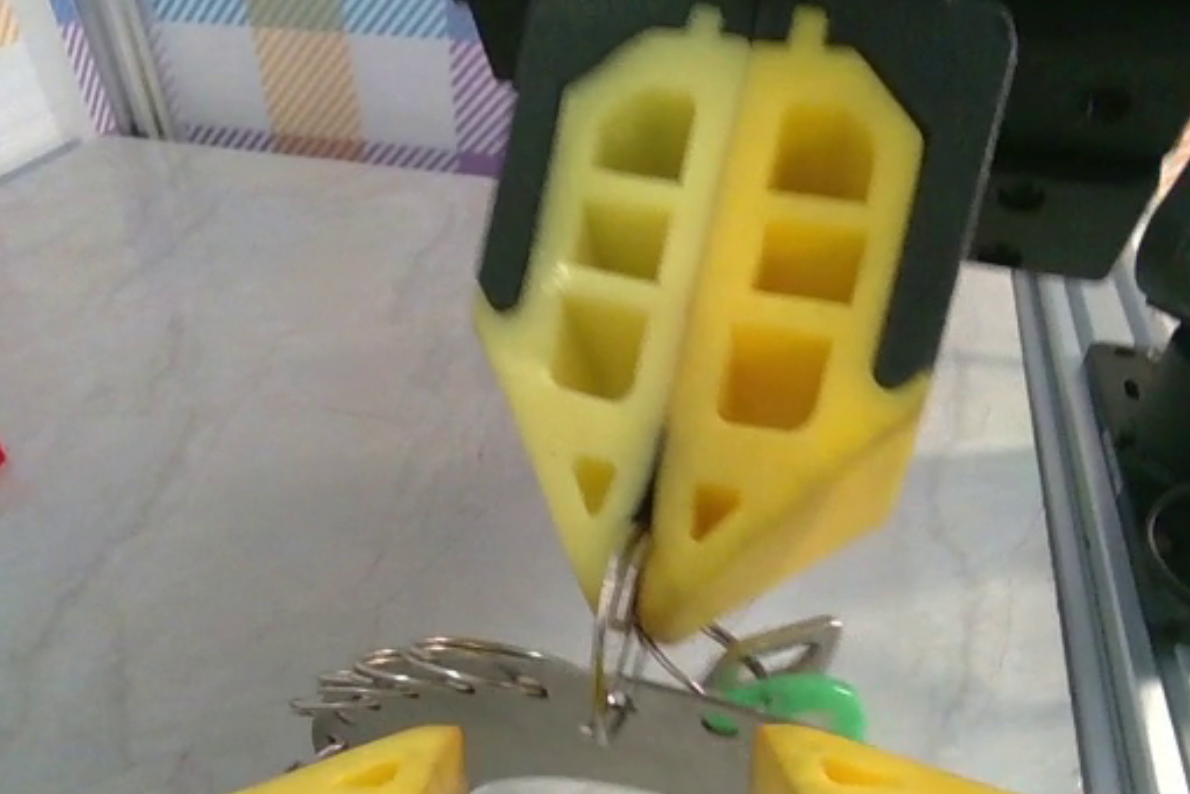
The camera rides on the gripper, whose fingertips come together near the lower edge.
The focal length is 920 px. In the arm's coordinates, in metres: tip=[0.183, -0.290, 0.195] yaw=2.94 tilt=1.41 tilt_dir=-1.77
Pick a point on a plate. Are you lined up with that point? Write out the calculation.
Plate: at (546, 736)
Spot straight below the gripper: below the picture
Offset right in the picture ≈ -0.007 m
Offset up in the picture ≈ 0.011 m
Picture right, in the arm's axes = (cos(yaw), sin(yaw)) = (cos(2.94), sin(2.94)) = (-0.980, 0.200)
Picture up, in the arm's axes = (-sin(yaw), cos(yaw)) = (-0.200, -0.980)
Move = offset right · picture right + offset up · picture up = -0.007 · (-0.980, 0.200) + 0.011 · (-0.200, -0.980) = (0.005, -0.012) m
New position = tip + move = (0.183, -0.290) + (0.005, -0.012) = (0.188, -0.302) m
Distance to move = √(0.005² + (-0.012)²) = 0.013 m
Lined up (within 0.02 m)? 0.013 < 0.02, so yes
